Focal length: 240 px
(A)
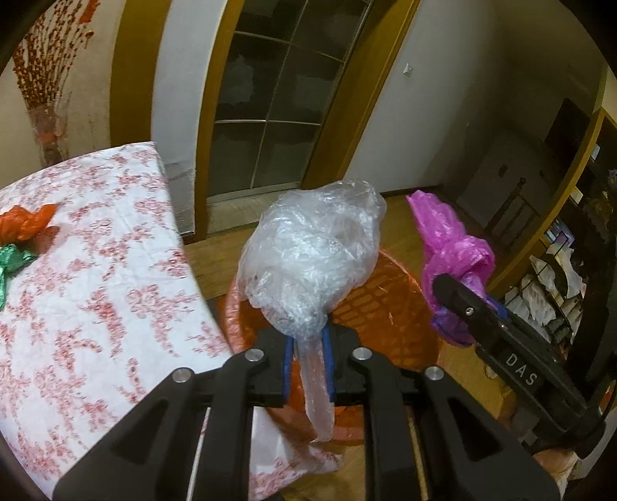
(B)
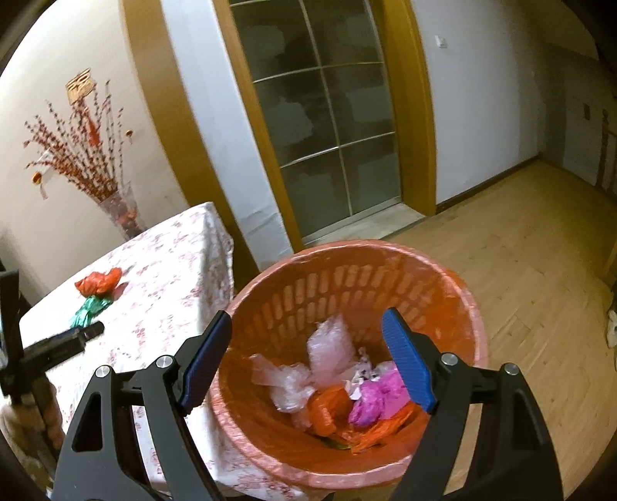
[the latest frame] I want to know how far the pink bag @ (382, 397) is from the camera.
The depth is 0.302m.
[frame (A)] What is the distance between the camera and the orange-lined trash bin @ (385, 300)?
About 0.376m from the camera.
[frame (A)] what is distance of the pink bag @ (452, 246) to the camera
The camera is 0.151m from the pink bag @ (452, 246).
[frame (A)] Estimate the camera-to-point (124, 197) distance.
Roughly 0.261m.
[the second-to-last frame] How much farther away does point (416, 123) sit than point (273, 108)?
I'd say 0.504m.
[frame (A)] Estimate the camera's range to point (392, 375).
It's 0.064m away.
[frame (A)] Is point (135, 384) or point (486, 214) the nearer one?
Point (135, 384) is closest.
